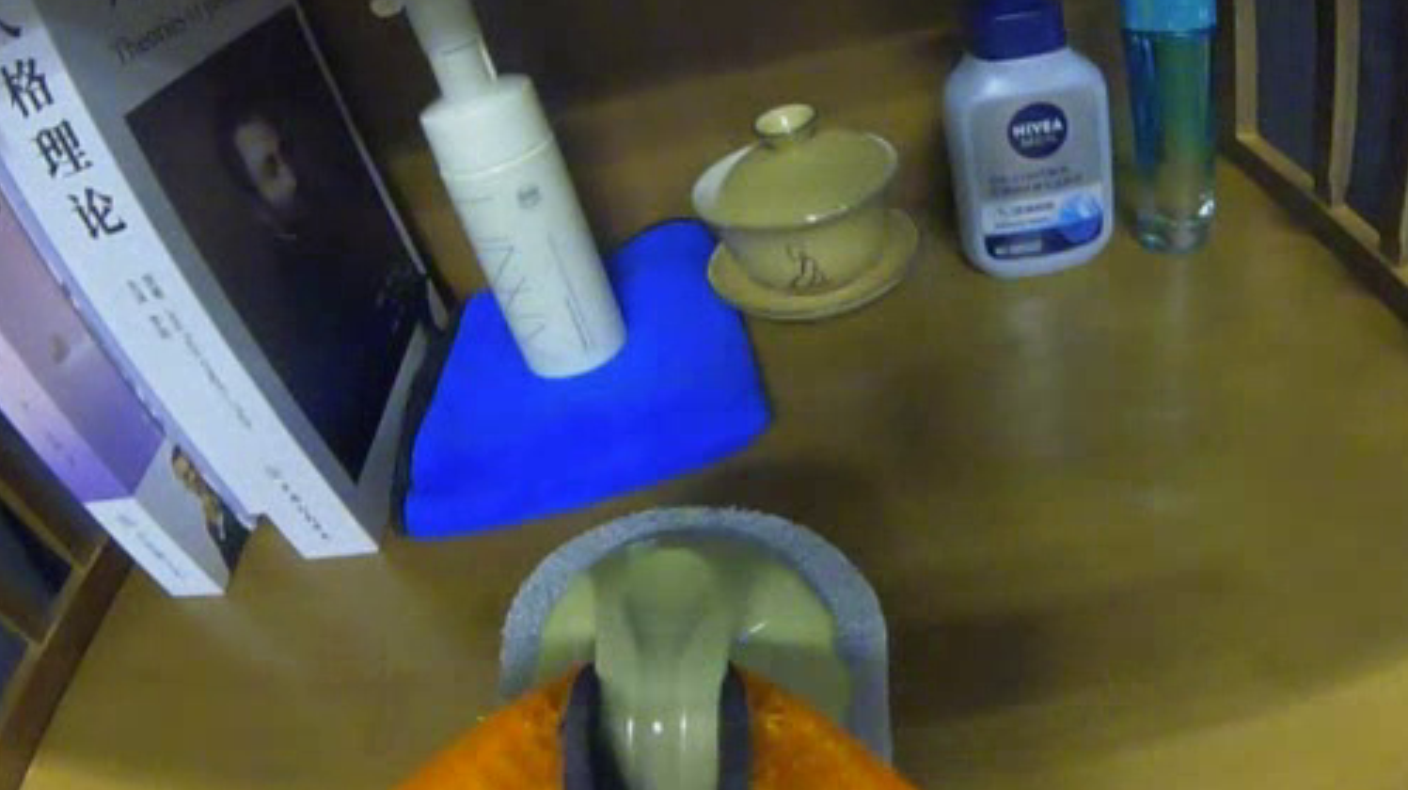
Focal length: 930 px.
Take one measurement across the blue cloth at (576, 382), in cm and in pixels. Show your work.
Physical size ≈ 13.1 cm
Opposite edges: (414, 441), (740, 323)
Size in the image = sqrt((740 - 414)^2 + (441 - 323)^2) = 347 px
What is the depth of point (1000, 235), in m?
0.343
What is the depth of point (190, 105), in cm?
26.4
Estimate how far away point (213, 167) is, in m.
0.272
